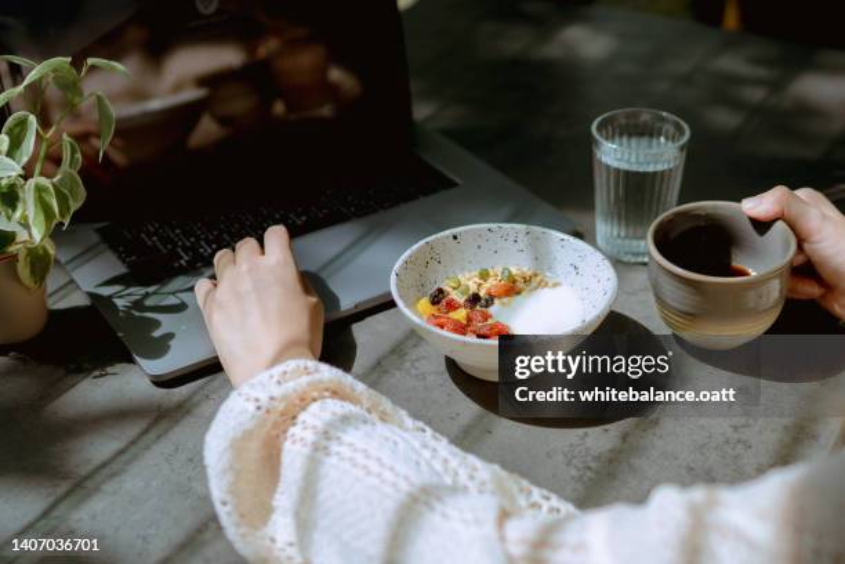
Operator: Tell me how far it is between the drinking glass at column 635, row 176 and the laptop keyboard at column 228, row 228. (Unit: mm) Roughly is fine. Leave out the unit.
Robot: 295
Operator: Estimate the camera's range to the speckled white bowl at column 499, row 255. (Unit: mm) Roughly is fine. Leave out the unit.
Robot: 976
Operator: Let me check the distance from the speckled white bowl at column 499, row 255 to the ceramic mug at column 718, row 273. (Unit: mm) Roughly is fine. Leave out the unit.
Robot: 146
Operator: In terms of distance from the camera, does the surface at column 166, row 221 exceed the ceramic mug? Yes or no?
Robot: Yes.
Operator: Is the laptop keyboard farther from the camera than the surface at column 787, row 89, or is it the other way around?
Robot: surface at column 787, row 89
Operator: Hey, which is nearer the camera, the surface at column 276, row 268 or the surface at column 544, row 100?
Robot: surface at column 276, row 268
